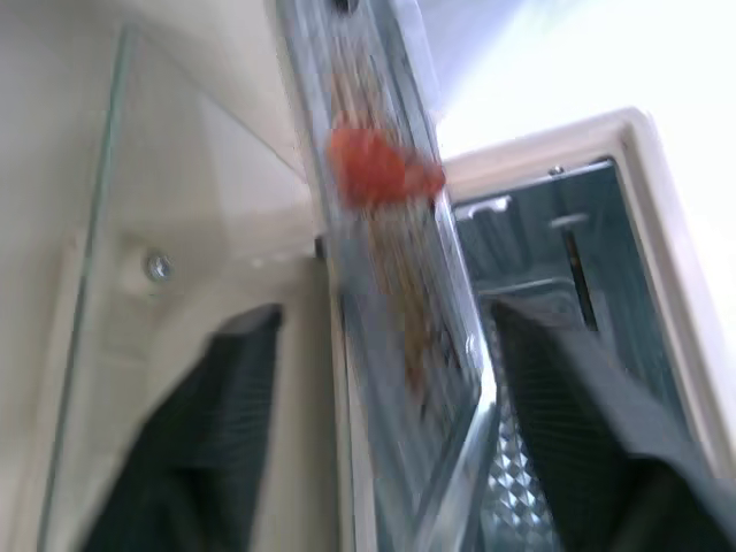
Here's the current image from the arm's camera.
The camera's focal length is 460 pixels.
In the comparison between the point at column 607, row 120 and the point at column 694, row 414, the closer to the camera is the point at column 694, row 414.
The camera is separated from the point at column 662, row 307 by 21.0 cm.
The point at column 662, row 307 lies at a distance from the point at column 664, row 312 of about 0.2 cm.
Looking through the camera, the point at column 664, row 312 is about 21.0 cm away.
